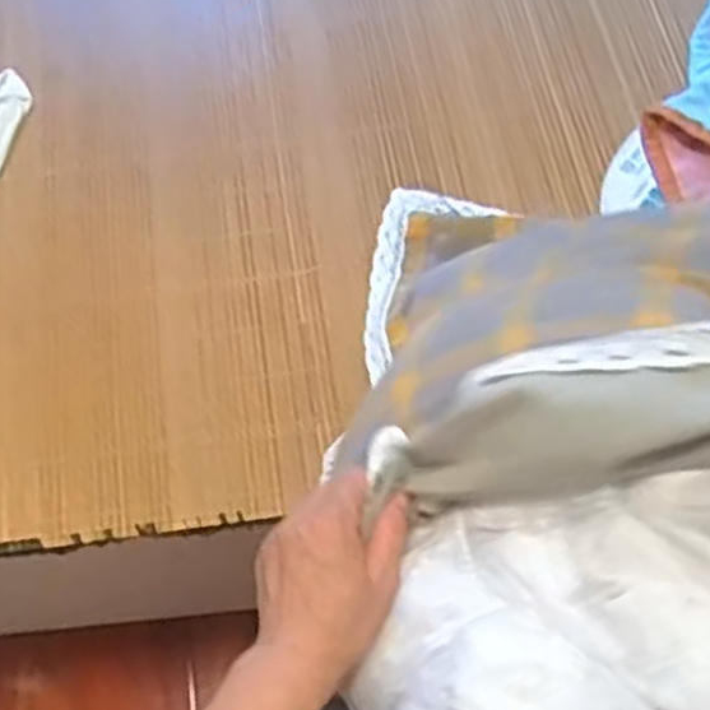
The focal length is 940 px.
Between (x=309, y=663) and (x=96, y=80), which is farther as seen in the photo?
(x=96, y=80)

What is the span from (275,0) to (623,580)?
730 mm

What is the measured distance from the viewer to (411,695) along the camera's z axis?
483mm

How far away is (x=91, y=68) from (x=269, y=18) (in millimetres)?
189

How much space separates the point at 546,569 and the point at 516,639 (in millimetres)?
39

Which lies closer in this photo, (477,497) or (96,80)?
(477,497)

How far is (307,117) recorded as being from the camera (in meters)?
0.911

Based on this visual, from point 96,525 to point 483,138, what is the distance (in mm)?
500

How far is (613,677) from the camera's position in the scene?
46.4 cm

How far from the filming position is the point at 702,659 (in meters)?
0.449

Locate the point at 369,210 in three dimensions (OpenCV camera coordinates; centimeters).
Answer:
(1.2, -13.1, 85.9)

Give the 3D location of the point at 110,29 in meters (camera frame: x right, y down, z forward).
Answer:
(-0.253, -0.336, 0.961)

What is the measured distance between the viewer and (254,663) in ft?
1.616

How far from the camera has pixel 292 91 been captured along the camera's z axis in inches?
36.40

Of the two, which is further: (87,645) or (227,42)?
(87,645)

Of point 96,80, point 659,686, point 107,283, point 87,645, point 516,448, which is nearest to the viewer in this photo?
point 659,686

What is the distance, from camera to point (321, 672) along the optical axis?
1.600 ft

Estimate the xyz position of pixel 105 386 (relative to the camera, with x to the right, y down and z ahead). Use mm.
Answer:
(-212, 27, 787)

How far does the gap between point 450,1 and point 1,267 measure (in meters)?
0.524

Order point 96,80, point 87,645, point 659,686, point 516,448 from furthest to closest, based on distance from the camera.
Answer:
point 87,645, point 96,80, point 516,448, point 659,686

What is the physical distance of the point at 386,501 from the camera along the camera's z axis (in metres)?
0.539

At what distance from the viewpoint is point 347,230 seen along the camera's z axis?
2.793ft

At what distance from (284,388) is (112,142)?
0.315 metres
